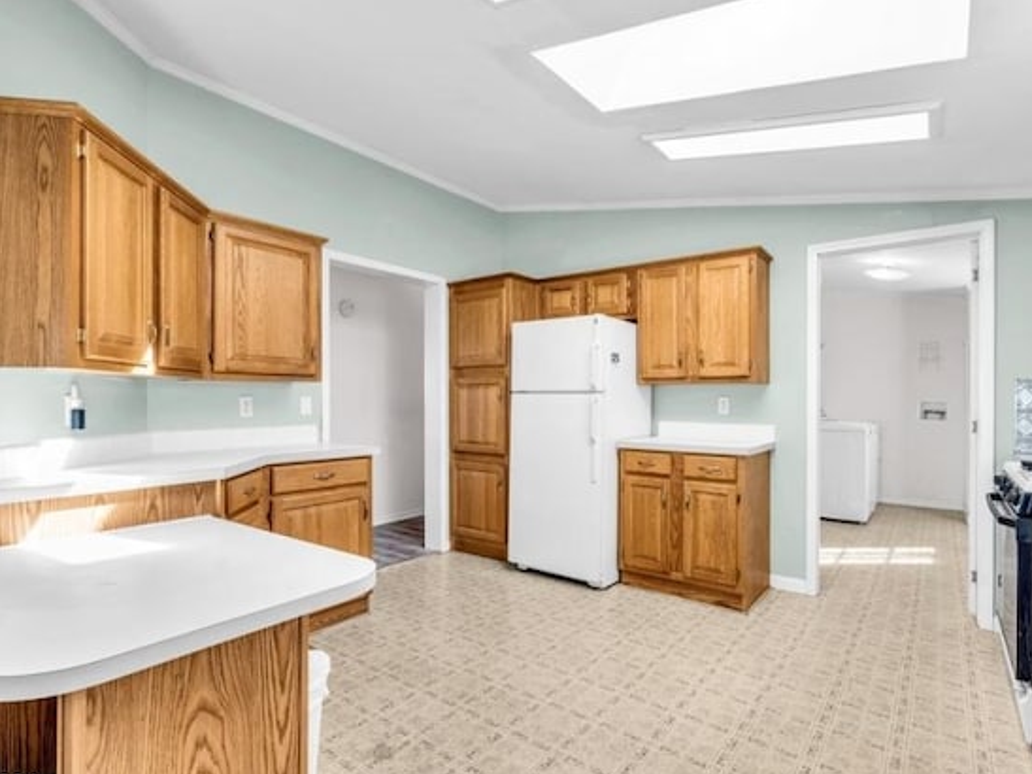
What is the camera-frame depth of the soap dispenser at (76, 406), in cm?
235.2
